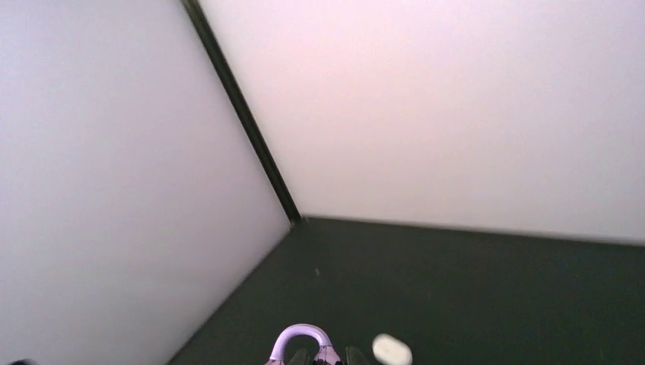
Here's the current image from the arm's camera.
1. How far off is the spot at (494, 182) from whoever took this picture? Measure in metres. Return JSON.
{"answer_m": 0.645}
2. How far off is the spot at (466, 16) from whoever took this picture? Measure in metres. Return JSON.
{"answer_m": 0.508}
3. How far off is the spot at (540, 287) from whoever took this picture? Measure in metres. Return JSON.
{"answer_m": 0.545}
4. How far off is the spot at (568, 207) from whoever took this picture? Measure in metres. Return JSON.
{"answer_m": 0.595}
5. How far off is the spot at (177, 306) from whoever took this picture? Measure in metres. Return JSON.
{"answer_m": 0.789}
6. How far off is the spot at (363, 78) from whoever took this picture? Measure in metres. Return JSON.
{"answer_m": 0.666}
